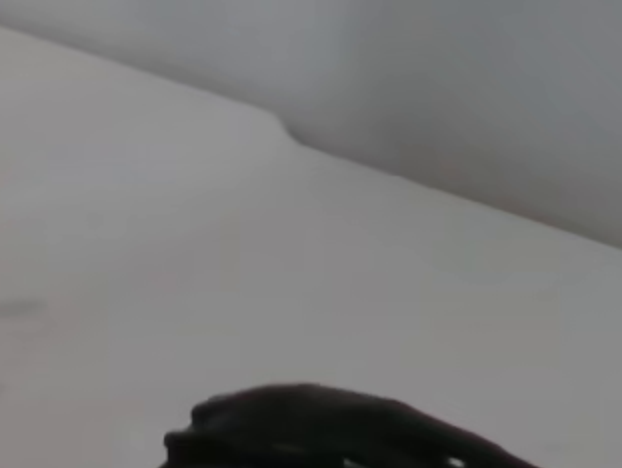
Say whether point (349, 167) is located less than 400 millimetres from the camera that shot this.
No.
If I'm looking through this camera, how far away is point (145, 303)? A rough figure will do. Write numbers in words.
Five hundred thirty-seven millimetres.
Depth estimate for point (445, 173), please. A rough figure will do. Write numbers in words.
Six hundred fifty-three millimetres.
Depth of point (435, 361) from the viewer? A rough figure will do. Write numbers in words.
Four hundred seventy-eight millimetres.
